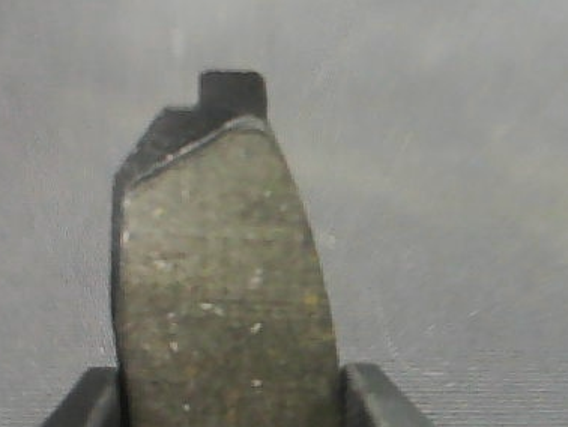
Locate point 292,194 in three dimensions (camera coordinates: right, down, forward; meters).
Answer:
(0.001, -0.003, 0.120)

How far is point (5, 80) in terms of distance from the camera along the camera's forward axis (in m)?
0.406

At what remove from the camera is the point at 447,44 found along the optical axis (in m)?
0.461

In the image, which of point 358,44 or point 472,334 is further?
point 358,44

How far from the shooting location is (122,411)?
10.9 cm

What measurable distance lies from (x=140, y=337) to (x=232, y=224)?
2.2cm

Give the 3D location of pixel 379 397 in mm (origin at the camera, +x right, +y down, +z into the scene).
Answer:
(13, 26, 105)

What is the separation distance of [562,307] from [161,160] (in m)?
0.296

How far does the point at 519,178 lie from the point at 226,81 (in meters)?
0.311

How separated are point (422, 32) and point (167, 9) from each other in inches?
6.16

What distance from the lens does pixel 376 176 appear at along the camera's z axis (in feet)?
1.304

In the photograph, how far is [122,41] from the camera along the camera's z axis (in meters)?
0.432

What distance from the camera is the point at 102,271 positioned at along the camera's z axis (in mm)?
349

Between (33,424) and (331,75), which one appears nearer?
(33,424)

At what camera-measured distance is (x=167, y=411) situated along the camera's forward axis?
11.0cm

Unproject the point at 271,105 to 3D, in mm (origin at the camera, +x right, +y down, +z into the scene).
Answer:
(-7, -60, 415)

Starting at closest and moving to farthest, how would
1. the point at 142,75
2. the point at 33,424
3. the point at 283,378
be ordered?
the point at 283,378 < the point at 33,424 < the point at 142,75

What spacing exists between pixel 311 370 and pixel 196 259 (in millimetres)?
25

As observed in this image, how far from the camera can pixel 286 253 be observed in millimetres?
116

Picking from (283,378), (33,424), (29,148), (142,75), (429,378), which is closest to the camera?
(283,378)

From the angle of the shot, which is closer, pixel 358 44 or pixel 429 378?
pixel 429 378

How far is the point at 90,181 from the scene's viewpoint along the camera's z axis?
376mm

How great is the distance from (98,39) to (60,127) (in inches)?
2.67
